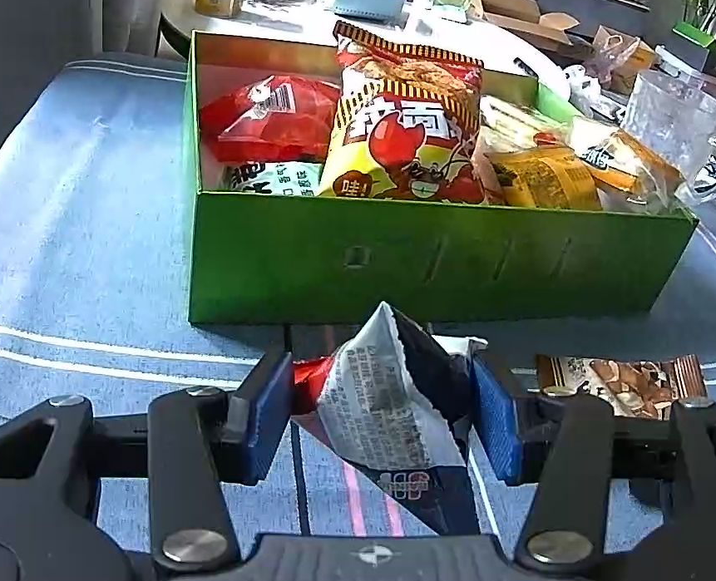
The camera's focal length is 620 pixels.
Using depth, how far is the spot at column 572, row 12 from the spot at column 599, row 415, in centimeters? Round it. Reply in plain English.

The spot at column 599, row 415 lies at a distance from the spot at column 572, row 12 of about 282cm.

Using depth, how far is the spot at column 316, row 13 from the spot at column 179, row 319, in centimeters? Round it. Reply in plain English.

The spot at column 179, row 319 lies at a distance from the spot at column 316, row 13 of about 89cm.

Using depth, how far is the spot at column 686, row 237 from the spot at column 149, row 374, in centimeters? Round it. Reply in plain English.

The spot at column 149, row 374 lies at a distance from the spot at column 686, row 237 of about 28cm.

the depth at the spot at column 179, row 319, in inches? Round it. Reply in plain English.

In this image, the depth of the spot at column 179, row 319 is roughly 11in.

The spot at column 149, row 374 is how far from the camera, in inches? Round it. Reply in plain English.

Measured from the camera, the spot at column 149, row 374 is 9in away.

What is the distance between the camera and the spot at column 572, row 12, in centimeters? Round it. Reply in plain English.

In camera coordinates, the spot at column 572, row 12 has a depth of 246cm.

